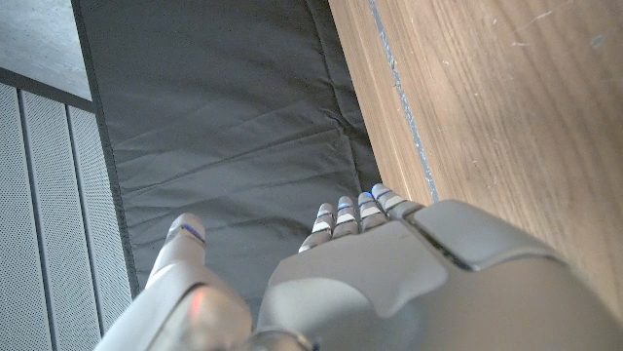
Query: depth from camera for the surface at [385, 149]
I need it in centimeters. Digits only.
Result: 42.8
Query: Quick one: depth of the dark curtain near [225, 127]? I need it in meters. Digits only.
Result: 0.681
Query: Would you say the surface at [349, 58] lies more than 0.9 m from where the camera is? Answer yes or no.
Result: no
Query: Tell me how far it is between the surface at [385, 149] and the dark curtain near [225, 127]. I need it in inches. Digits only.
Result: 19.5
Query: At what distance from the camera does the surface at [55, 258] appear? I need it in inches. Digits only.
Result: 44.0
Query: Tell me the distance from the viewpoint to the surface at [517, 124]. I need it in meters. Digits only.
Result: 0.135
